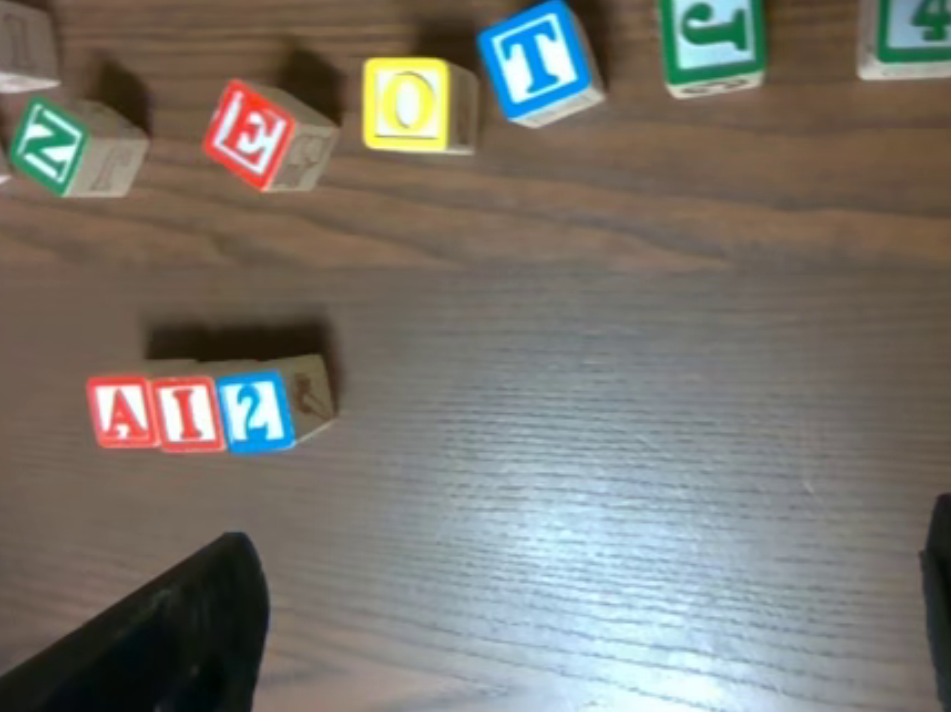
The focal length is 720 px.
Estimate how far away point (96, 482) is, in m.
0.330
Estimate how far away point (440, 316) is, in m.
0.281
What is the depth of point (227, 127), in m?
0.254
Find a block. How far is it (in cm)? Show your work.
Pixel: (537, 52)
Edges: (520, 14), (561, 115)
Apparent size = sqrt((561 - 520)**2 + (115 - 14)**2) = 109 px
Real size ~ 3.3 cm
Distance from the camera = focal length * real size / apparent size = 720 * 3.3 / 109 = 21.8 cm
